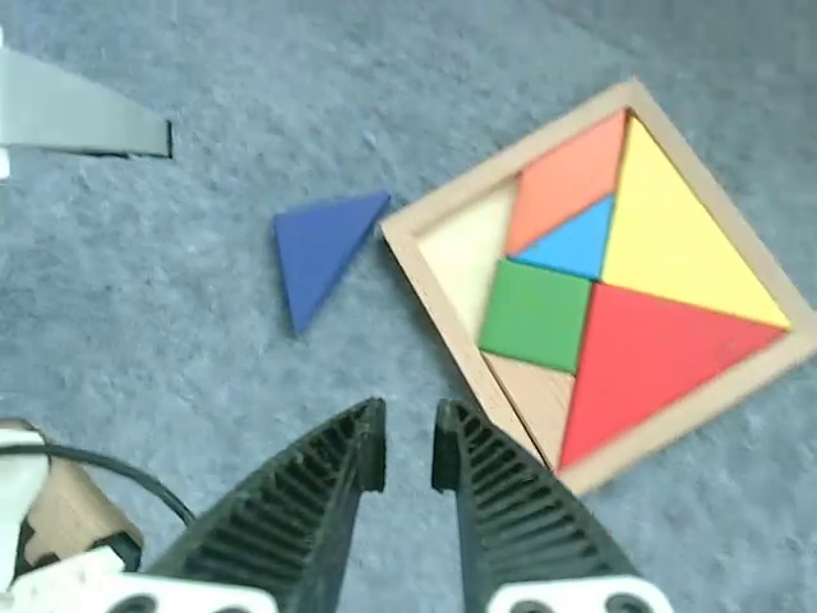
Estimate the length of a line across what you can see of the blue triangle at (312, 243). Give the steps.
True size ≈ 3.5 cm
Edge pixels: (273, 218), (346, 265)
Size in the image = √((346 - 273)² + (265 - 218)²) = 87 px
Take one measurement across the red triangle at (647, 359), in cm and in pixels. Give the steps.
True size ≈ 4.8 cm
Edge pixels: (601, 284), (673, 401)
Size in the image = √((673 - 601)² + (401 - 284)²) = 137 px
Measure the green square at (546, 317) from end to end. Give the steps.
True size ≈ 3.6 cm
Edge pixels: (487, 303), (583, 327)
Size in the image = √((583 - 487)² + (327 - 303)²) = 99 px
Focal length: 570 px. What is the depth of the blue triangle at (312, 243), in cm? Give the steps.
Depth = focal length × true size / size in the image = 570 × 3.5 / 87 = 22.9 cm
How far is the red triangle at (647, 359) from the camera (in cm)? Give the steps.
Depth = focal length × true size / size in the image = 570 × 4.8 / 137 = 20.0 cm
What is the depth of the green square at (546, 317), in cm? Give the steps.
Depth = focal length × true size / size in the image = 570 × 3.6 / 99 = 20.7 cm
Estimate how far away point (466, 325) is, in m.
0.22
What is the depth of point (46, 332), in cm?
23.6
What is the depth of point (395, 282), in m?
0.23
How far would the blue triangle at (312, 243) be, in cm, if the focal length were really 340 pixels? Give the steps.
Depth = focal length × true size / size in the image = 340 × 3.5 / 87 = 13.7 cm
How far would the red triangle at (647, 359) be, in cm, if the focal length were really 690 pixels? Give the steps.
Depth = focal length × true size / size in the image = 690 × 4.8 / 137 = 24.2 cm
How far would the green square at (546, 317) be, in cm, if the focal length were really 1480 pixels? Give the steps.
Depth = focal length × true size / size in the image = 1480 × 3.6 / 99 = 53.8 cm
